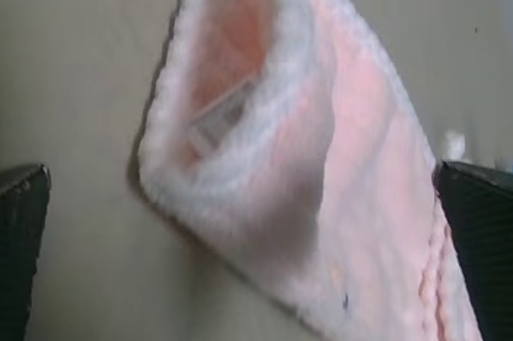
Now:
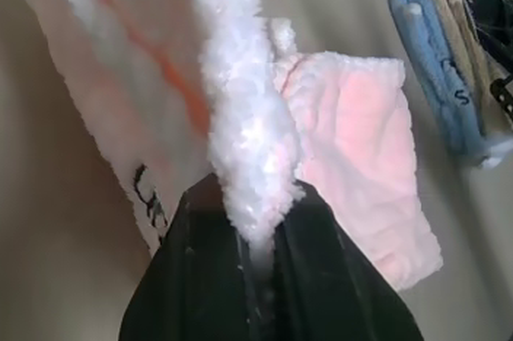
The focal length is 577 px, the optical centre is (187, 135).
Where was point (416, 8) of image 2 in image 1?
out of view
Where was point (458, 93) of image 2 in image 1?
out of view
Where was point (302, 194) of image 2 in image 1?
on the gripper
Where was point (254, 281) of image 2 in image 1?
on the gripper
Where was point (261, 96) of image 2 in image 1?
moved
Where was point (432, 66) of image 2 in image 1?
out of view
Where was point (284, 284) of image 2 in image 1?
on the gripper
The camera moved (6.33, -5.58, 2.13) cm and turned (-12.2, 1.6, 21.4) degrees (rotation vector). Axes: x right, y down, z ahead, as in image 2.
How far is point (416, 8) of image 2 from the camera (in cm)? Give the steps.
Same point in image 1: out of view, so can't triangulate
Estimated depth: about 49.2 cm
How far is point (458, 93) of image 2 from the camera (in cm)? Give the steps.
Same point in image 1: out of view, so can't triangulate
Estimated depth: about 48.5 cm
